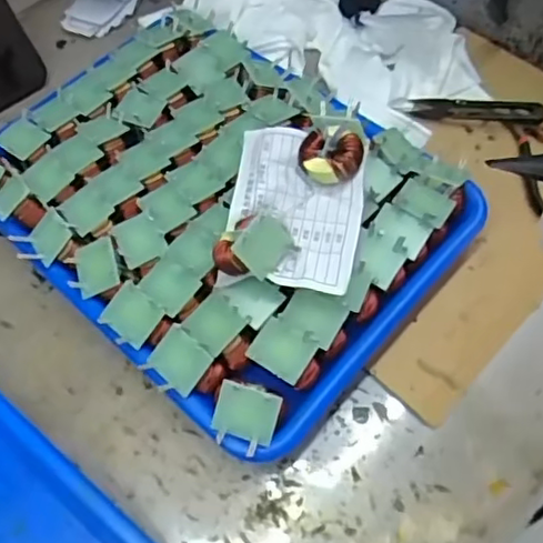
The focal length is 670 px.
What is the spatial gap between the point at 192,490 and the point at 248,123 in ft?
0.827

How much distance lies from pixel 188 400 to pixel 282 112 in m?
0.224

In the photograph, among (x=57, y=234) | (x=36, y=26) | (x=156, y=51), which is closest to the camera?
(x=57, y=234)

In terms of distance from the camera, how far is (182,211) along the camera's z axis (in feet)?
1.503

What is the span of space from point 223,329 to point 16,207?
0.177 m

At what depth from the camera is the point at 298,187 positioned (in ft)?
1.481

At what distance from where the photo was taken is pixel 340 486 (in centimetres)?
41.6

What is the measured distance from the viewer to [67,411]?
0.434m

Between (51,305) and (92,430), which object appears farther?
(51,305)

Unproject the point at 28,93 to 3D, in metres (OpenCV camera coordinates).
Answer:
(-0.218, -0.159, 0.576)

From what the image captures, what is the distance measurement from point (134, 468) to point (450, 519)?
0.620ft

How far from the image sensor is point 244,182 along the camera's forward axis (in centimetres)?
44.9

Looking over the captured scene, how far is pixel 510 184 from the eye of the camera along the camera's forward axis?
0.509 meters

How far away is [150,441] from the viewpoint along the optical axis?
42.7 cm

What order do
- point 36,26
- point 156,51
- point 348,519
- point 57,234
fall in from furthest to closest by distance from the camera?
point 36,26 > point 156,51 > point 57,234 > point 348,519

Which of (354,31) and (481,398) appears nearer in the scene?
(481,398)

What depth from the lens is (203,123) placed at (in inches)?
19.43

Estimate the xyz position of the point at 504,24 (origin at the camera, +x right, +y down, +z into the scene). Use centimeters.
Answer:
(19.2, -20.4, 54.4)

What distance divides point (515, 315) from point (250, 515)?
21.8 centimetres

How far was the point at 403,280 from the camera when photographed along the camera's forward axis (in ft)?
1.455

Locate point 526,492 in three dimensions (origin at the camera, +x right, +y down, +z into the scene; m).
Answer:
(0.149, 0.129, 0.412)

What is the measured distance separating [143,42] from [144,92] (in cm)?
5.3
